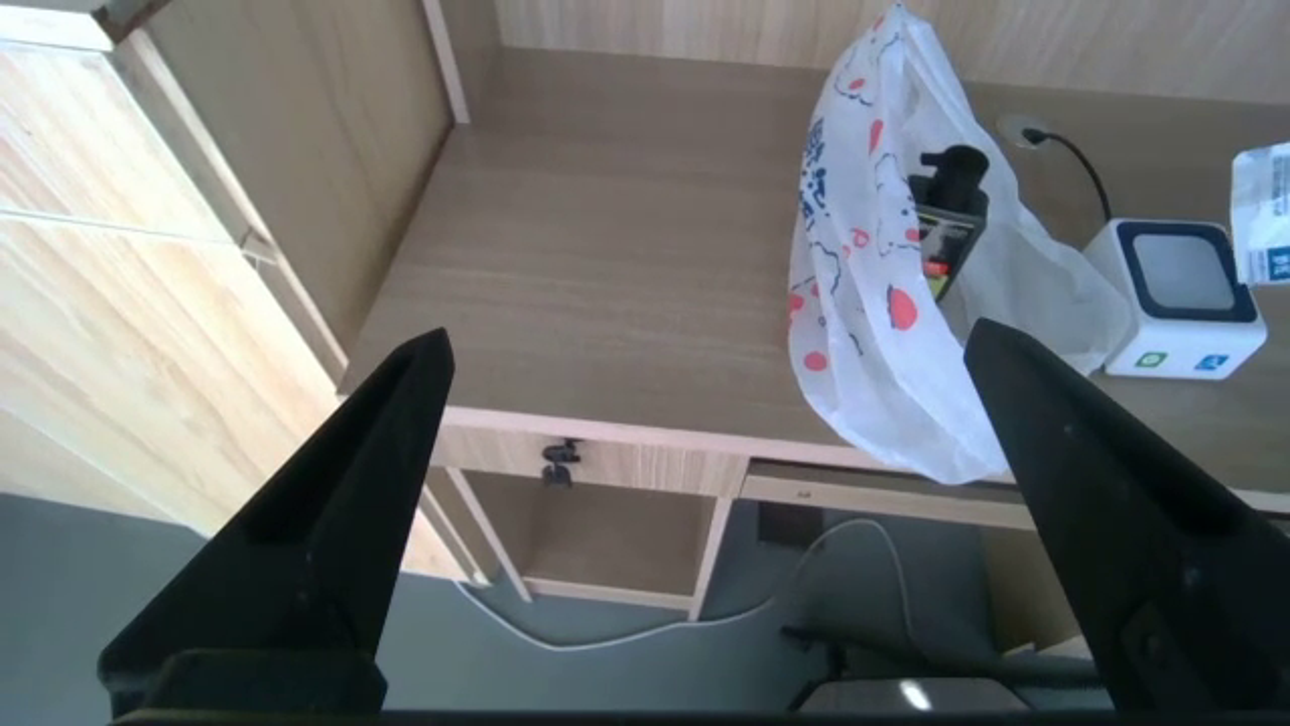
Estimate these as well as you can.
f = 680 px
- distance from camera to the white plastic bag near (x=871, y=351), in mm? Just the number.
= 433
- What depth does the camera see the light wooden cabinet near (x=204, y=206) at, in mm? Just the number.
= 391
